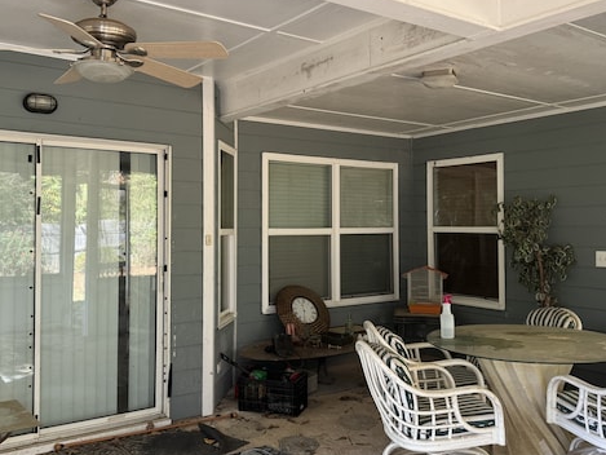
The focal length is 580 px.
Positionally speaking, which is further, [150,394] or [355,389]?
[355,389]

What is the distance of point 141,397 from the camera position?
429 cm

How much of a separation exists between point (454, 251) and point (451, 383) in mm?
3034

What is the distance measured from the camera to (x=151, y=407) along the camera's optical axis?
14.2 feet

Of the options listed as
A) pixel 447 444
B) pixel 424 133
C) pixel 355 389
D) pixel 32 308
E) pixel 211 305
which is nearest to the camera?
pixel 447 444

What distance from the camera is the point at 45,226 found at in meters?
3.85

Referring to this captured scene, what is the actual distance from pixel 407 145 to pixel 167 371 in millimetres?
3825

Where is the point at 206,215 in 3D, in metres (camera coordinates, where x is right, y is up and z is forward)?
(-0.76, 0.10, 4.49)

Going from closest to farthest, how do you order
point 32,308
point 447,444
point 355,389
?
point 447,444
point 32,308
point 355,389

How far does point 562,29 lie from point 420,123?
2809mm

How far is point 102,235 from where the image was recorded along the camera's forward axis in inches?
161

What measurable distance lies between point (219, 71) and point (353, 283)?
9.47 feet

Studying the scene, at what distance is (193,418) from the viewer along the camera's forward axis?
14.5 feet

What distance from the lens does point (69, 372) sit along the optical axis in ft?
13.0

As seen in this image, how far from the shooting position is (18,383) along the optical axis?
376 centimetres

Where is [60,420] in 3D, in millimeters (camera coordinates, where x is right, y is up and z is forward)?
(-1663, -1321, 3935)

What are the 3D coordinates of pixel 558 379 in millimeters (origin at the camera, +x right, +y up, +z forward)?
(1413, -839, 3293)

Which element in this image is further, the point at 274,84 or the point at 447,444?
the point at 274,84

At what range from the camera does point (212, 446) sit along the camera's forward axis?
3.91m

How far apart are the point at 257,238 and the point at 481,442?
2920 millimetres

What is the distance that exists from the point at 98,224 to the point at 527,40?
3022mm

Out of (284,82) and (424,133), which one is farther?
(424,133)

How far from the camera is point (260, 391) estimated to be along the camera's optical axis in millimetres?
4651
